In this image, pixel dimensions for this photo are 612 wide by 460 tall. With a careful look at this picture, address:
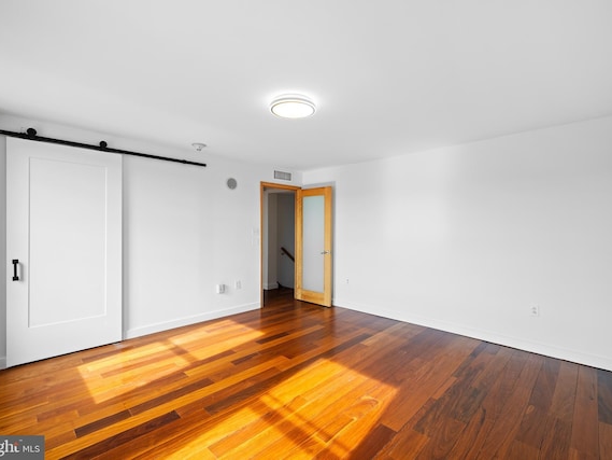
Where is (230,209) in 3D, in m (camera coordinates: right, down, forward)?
(-1.20, -0.33, 4.68)

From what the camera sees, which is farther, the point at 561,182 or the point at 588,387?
the point at 561,182

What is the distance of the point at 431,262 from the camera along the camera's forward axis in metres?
4.06

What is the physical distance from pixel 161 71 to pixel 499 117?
3.03 meters

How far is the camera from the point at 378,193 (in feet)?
15.3

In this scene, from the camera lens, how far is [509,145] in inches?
133

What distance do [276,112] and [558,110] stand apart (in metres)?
2.61

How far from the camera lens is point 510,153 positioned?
336 centimetres

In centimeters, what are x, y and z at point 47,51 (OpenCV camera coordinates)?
(-158, -109, 182)

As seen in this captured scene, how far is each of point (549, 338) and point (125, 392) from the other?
4.24m

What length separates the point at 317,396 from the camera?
2.37 metres

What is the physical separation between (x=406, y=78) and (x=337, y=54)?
59 cm

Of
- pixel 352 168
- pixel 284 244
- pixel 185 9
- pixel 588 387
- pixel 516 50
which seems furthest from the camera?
pixel 284 244

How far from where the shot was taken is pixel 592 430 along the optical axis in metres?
1.96

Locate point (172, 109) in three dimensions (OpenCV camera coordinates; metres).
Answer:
(-1.23, -1.12, 2.72)

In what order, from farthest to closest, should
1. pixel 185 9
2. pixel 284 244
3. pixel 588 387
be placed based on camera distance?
pixel 284 244 > pixel 588 387 > pixel 185 9

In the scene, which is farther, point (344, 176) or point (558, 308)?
point (344, 176)

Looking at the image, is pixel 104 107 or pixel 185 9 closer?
pixel 185 9

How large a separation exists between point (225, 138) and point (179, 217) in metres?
1.32

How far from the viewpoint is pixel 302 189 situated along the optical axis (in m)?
5.66

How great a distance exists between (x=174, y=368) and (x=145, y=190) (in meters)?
2.23

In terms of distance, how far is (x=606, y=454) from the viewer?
174cm

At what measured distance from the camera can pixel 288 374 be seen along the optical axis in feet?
9.02
